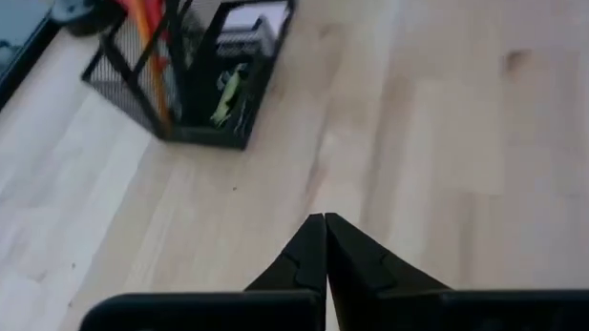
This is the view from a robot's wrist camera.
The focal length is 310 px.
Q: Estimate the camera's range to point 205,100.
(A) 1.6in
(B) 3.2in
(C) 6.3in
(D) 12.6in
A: D
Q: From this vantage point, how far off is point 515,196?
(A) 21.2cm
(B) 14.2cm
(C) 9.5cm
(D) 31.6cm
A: A
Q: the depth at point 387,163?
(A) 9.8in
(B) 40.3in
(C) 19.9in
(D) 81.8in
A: A
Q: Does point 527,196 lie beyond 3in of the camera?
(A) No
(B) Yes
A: B
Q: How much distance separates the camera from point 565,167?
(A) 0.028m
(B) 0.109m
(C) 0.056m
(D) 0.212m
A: D
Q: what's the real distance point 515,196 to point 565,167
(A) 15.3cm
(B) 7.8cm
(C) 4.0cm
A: C
